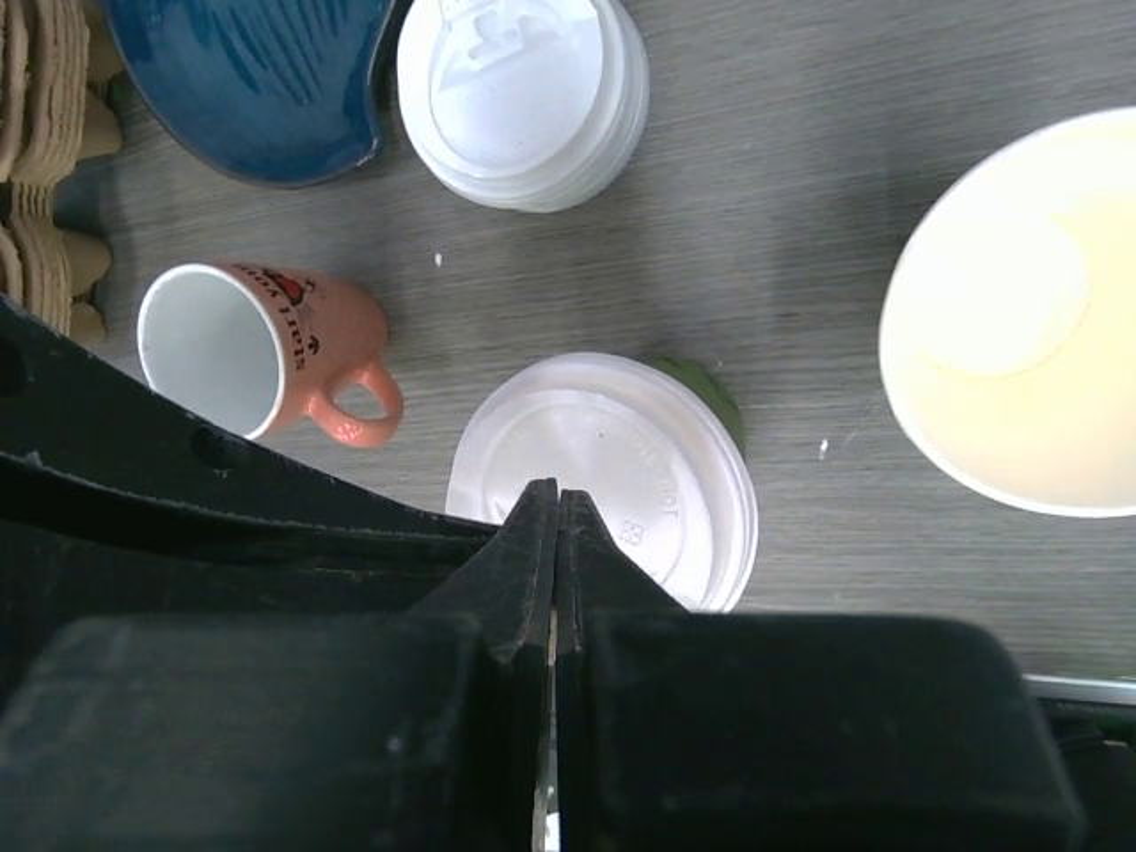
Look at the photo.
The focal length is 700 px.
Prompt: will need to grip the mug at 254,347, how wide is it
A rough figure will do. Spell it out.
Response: six centimetres

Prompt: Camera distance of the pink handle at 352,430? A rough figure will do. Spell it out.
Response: twenty-seven centimetres

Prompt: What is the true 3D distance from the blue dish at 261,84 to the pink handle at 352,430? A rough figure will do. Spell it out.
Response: sixteen centimetres

